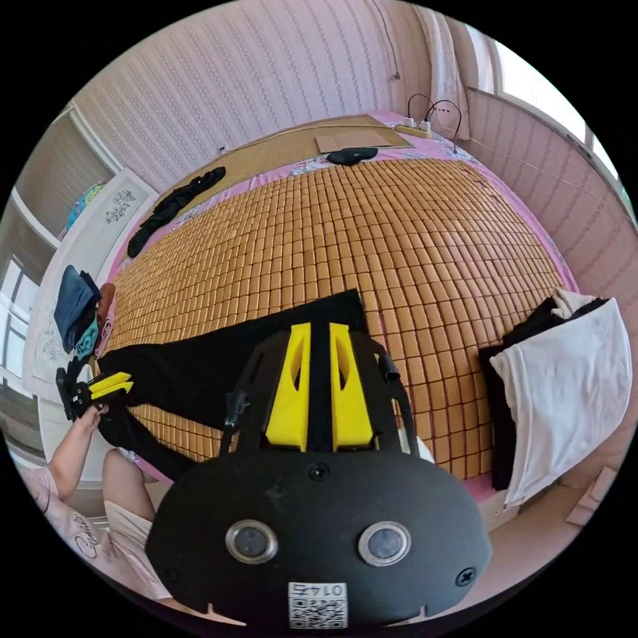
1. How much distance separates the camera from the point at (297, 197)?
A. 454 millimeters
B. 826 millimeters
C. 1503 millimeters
A. 454 millimeters
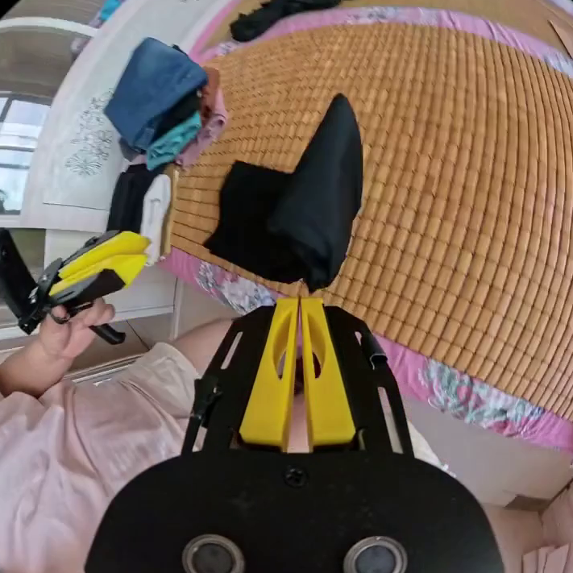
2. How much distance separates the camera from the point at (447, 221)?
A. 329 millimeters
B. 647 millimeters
A. 329 millimeters
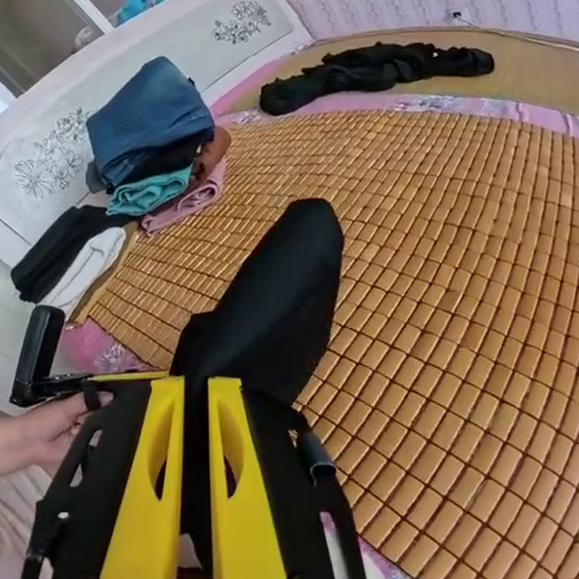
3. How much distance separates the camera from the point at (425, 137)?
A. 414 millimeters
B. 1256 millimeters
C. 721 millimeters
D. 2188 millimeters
C. 721 millimeters
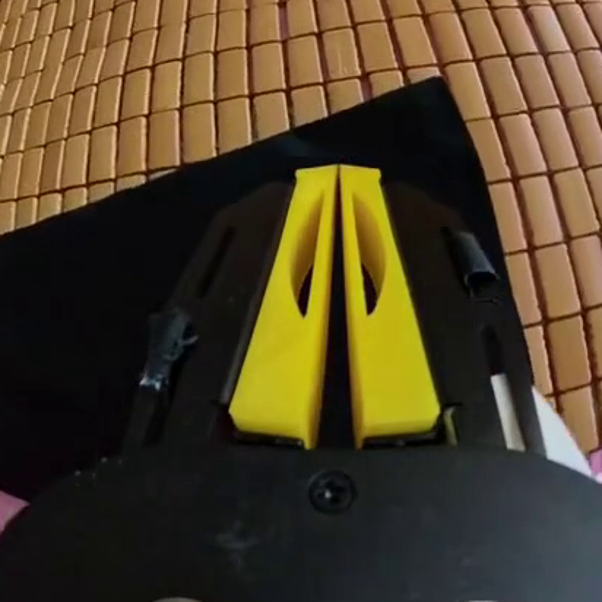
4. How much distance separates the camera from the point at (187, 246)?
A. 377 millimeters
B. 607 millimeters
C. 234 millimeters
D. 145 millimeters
C. 234 millimeters
